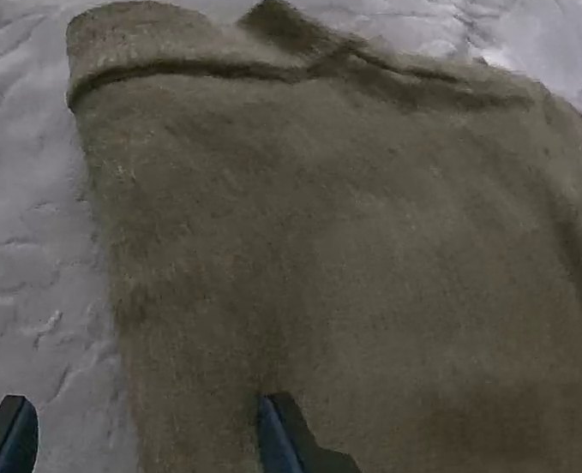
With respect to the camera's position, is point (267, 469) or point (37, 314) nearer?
point (267, 469)

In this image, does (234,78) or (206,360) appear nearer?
(206,360)

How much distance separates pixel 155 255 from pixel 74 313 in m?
0.040

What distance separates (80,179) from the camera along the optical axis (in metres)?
0.148

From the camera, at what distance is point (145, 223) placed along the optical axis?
0.389 ft

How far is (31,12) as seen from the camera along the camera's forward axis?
158 mm

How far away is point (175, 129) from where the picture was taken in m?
0.125

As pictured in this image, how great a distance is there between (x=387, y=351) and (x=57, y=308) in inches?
3.59

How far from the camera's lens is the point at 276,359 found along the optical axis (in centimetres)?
12.1

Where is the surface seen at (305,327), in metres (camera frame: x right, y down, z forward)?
(0.004, 0.022, 0.125)

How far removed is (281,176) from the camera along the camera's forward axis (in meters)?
0.133

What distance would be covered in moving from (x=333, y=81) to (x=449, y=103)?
0.041 meters

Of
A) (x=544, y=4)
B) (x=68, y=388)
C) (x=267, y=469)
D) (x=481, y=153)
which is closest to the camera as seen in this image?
(x=267, y=469)

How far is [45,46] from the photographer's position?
15.6 cm

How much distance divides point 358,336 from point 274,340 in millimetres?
22

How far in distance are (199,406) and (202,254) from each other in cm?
3.4

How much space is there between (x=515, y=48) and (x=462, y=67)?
0.081 m

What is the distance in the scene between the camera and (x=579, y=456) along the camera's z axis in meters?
0.138

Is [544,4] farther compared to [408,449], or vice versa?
[544,4]

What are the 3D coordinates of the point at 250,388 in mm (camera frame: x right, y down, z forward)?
(-8, 34, 116)

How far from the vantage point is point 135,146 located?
4.77 inches

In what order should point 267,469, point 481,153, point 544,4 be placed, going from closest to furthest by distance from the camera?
point 267,469 < point 481,153 < point 544,4

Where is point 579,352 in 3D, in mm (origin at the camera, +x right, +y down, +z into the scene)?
(95, 34, 148)
